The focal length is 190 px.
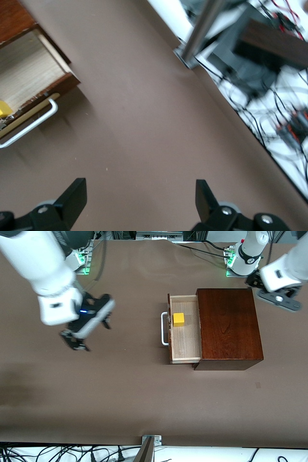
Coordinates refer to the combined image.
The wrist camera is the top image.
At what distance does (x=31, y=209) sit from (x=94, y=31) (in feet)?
1.96

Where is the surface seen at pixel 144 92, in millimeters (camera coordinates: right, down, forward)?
(-36, -78, 632)

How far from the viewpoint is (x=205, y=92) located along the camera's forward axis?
0.65 m

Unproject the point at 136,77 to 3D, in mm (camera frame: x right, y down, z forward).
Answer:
(-64, -131, 636)

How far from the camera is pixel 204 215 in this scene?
121 millimetres

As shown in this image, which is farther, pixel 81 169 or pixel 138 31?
pixel 138 31

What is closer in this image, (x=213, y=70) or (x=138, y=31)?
(x=213, y=70)

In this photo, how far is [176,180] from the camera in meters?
0.60

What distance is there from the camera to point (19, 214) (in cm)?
54.4

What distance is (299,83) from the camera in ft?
1.94

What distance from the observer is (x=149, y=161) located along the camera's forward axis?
0.60m

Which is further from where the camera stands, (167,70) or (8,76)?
(167,70)

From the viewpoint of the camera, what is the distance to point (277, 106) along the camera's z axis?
58.6 cm

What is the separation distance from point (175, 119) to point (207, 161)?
0.569ft

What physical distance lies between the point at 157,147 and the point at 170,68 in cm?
27.4

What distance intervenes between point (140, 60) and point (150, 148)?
30.5 cm

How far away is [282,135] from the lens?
0.57m
